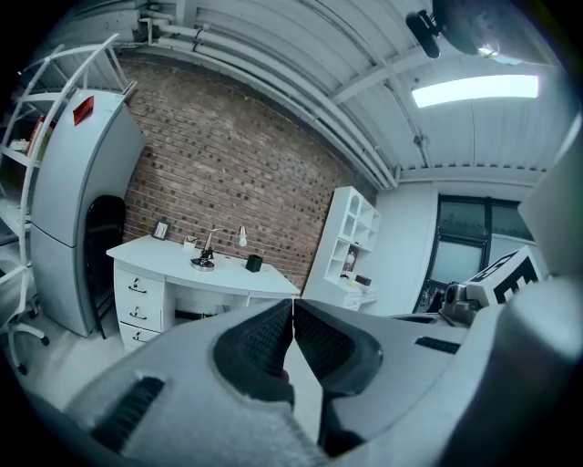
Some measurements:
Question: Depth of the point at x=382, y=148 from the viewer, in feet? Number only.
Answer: 6.0

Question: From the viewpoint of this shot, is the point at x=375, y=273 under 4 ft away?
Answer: no

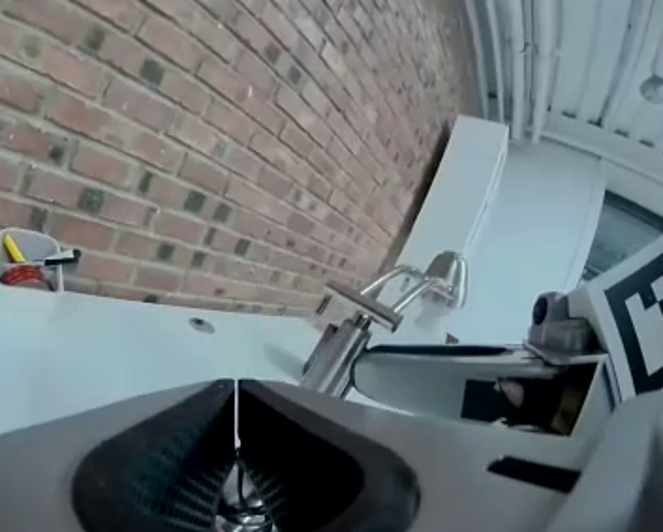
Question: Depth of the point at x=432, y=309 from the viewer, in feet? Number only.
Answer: 1.1

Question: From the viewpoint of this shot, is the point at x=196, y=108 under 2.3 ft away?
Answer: yes

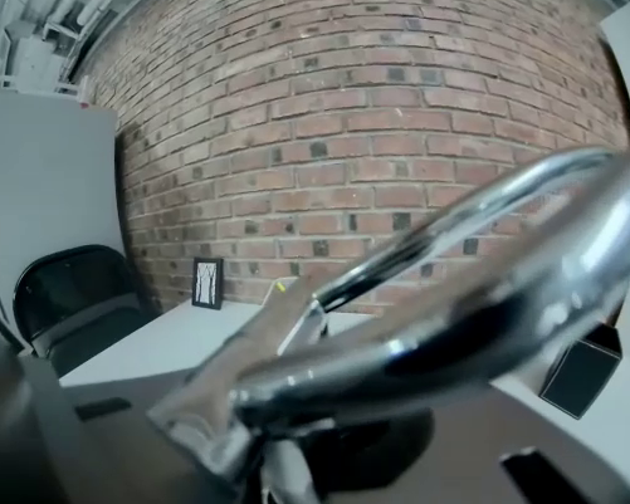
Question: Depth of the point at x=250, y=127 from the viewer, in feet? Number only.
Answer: 1.4

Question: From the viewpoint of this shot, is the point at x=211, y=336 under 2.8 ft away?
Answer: yes

